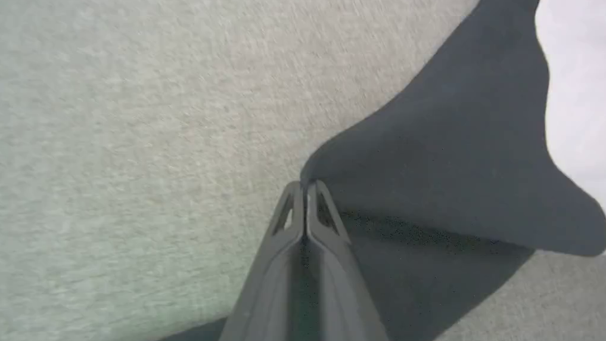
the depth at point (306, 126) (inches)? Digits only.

6

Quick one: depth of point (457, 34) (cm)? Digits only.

16

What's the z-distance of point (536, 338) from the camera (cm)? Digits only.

14

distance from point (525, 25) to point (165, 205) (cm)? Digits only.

23

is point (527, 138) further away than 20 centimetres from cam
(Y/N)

N.

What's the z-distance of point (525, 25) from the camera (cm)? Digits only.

17

